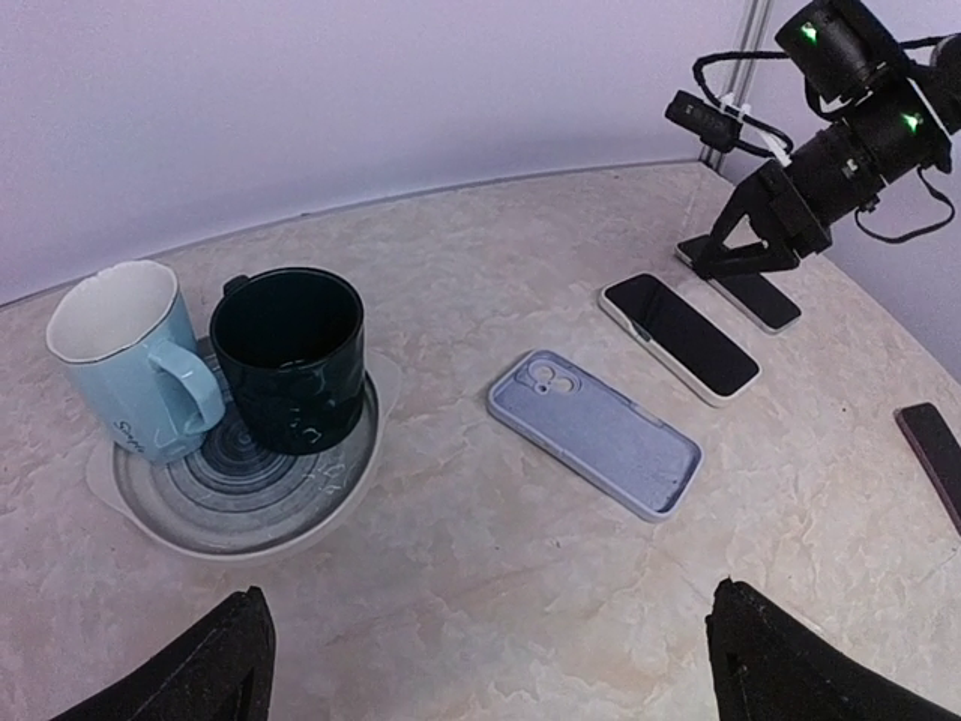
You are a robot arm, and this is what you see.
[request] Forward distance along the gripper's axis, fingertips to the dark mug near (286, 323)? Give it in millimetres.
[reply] About 243 millimetres.
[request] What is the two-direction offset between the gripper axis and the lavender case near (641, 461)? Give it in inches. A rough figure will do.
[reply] Right by 4 inches / down by 5 inches.
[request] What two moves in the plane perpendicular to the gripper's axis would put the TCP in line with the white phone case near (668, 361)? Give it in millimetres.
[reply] Right by 153 millimetres / down by 96 millimetres.
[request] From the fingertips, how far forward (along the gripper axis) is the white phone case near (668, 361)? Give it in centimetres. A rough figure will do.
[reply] About 31 centimetres.
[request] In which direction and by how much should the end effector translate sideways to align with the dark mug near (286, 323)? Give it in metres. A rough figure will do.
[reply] Left by 0.13 metres.
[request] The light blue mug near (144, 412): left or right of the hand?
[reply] Left.
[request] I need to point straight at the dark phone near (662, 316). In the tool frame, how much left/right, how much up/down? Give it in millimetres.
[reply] Right by 159 millimetres / down by 74 millimetres.
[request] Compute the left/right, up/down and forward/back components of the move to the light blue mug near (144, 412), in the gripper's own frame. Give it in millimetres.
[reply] Left by 184 millimetres / down by 47 millimetres / forward by 150 millimetres.
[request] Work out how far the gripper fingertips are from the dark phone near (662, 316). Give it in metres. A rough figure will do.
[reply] About 0.40 metres.
